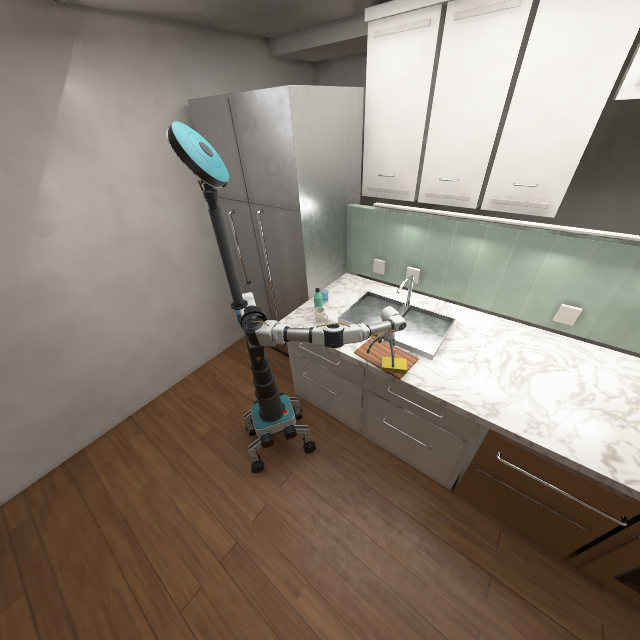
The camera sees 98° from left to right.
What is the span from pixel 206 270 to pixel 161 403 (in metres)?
1.356

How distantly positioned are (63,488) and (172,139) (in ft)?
8.610

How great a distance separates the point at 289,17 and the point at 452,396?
9.046ft

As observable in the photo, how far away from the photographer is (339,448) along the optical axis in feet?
7.213

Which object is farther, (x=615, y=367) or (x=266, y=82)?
(x=266, y=82)

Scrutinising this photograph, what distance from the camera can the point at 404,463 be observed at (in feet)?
6.819

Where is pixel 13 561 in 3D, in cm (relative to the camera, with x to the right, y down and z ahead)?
(-193.4, 152.4, 173.3)

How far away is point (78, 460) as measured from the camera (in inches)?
88.12

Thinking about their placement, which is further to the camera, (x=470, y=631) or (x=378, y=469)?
(x=378, y=469)

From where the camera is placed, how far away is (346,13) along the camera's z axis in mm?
1945

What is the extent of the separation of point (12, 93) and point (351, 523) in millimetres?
3130

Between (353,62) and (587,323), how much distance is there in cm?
301.1

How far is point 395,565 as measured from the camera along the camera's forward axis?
1618 mm

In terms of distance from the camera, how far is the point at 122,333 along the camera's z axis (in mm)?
2267

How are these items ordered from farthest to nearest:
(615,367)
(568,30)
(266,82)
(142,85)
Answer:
1. (266,82)
2. (142,85)
3. (615,367)
4. (568,30)

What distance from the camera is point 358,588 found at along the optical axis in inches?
60.99

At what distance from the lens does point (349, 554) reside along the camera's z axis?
1670mm

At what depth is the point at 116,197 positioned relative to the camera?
1.937 metres

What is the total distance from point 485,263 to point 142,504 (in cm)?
293.2

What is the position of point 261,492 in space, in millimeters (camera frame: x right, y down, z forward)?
(-420, 1239, 1973)

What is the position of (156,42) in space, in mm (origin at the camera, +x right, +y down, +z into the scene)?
(-1090, -1850, 1831)

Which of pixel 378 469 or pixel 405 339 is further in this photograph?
pixel 378 469

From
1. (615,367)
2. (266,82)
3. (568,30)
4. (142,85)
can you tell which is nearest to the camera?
(568,30)
